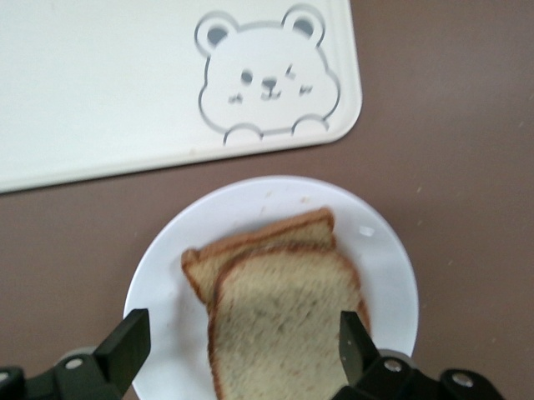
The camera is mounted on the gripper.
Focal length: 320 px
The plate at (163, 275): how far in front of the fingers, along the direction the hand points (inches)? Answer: 2.6 inches
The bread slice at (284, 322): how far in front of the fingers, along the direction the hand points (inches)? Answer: 1.7 inches
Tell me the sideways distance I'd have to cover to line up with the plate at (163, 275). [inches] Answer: Left by 2.5 inches
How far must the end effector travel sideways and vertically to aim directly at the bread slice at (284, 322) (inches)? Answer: Right by 0.8 inches, down by 1.0 inches
